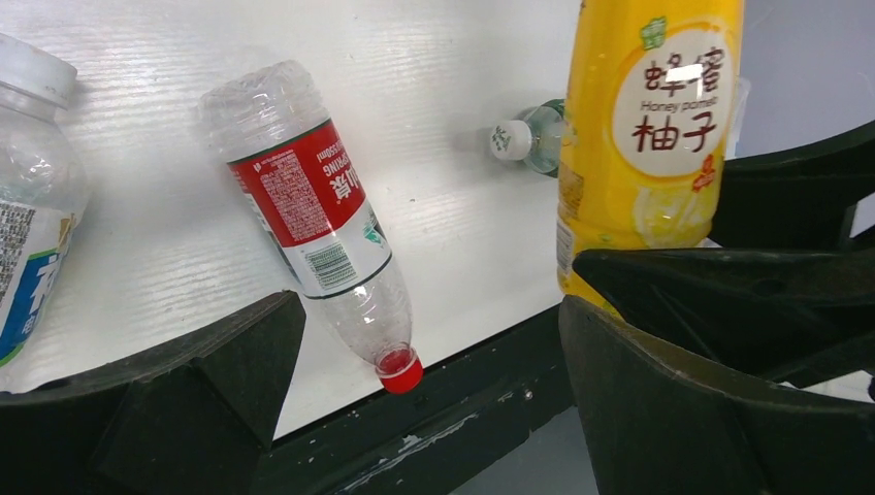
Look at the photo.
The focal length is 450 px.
If someone blew on the bottle seen at (x=265, y=121) from the side facing away from the middle of the photo, which way would it drift in the image, right or left?
right
Suppose the robot picks up the white cap seen at (x=34, y=71), then the bottle seen at (x=265, y=121). Which way does its hand move between the picks, right or left?
right
